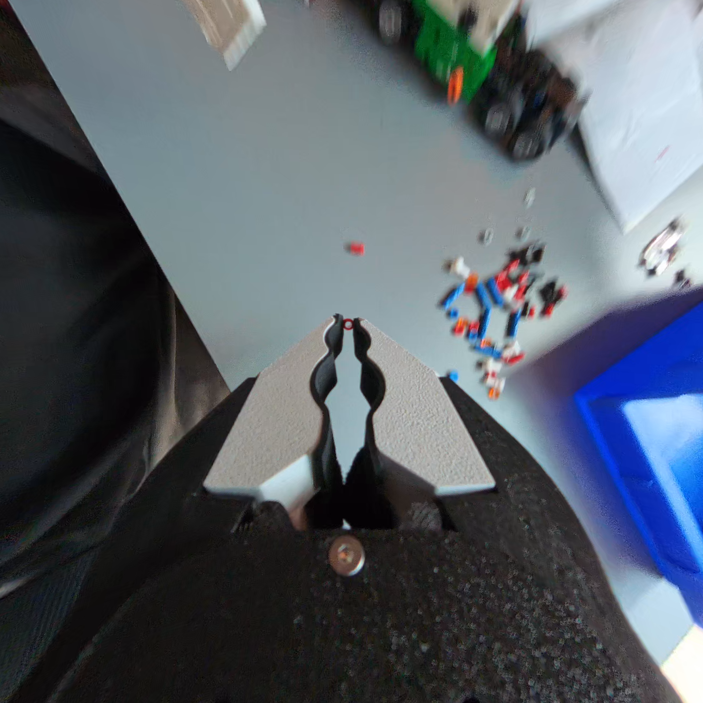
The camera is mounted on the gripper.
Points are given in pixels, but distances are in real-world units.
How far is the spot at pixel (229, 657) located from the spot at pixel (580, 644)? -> 4.8 centimetres
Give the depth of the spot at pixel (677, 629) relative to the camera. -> 26.0 centimetres
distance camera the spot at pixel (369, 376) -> 10.3 centimetres
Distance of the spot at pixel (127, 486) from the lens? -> 28.2 centimetres
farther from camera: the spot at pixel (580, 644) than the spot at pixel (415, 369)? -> no
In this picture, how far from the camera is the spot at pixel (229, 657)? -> 4.0 centimetres
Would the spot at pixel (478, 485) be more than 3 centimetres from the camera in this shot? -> yes
